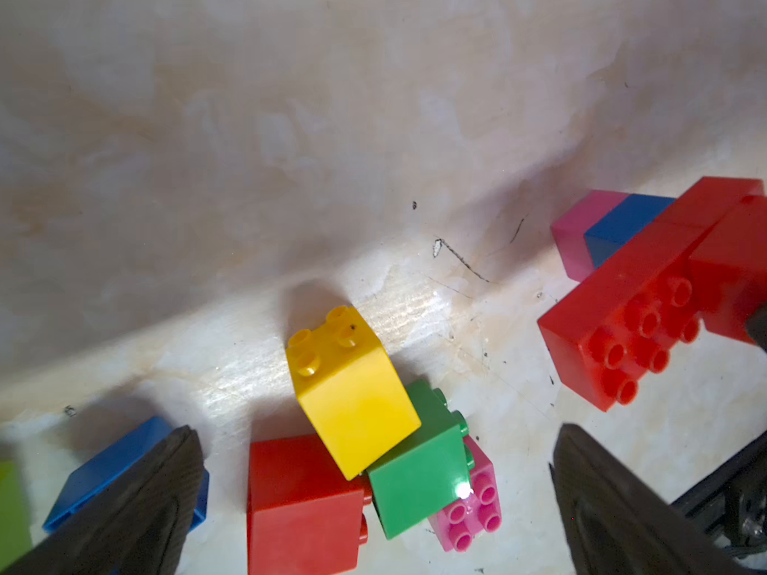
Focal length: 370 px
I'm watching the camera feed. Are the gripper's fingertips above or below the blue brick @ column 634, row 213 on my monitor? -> below
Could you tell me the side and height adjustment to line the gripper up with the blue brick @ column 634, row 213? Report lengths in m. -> right: 0.113 meters, then up: 0.026 meters
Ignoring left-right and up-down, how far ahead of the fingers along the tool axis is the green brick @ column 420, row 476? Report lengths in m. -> roughly 0.025 meters
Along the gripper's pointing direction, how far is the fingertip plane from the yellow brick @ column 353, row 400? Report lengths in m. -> roughly 0.026 meters
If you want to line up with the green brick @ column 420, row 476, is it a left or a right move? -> right
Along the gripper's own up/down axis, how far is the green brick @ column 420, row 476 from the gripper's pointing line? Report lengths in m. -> down: 0.049 meters
